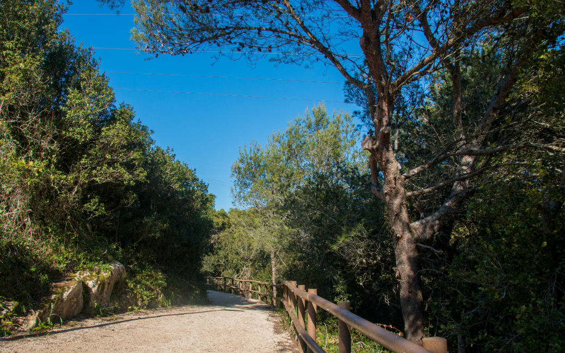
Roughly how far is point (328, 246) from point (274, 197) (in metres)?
8.23

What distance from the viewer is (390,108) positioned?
6527 millimetres

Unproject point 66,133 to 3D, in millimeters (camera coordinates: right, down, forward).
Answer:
(-4565, -902, 7191)

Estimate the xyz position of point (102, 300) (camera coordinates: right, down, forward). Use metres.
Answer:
(-3.59, 2.48, 6.81)

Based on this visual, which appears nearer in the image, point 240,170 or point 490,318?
point 490,318

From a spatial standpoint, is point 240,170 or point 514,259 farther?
point 240,170

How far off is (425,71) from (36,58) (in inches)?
308

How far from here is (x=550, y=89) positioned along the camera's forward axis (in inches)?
148

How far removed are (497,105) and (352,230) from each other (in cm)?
383

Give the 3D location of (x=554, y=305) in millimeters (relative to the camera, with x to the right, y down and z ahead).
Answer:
(2932, 1391, 3668)

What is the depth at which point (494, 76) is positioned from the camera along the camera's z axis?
6988mm

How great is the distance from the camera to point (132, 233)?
10062 mm

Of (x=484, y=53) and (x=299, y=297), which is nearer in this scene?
(x=299, y=297)

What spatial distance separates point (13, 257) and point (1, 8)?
5.62 metres

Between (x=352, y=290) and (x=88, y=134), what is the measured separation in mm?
7446

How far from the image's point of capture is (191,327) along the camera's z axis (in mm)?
6238

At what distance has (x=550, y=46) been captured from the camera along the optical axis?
4.20m

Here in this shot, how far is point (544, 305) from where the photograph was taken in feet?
11.9

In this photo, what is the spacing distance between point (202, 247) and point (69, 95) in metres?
8.58

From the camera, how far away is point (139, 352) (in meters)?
4.36

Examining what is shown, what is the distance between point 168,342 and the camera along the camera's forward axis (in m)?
4.99

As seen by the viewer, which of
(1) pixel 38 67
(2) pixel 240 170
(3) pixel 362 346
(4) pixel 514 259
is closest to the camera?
(4) pixel 514 259

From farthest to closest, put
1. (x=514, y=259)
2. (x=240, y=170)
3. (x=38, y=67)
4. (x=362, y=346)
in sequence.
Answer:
(x=240, y=170), (x=38, y=67), (x=362, y=346), (x=514, y=259)
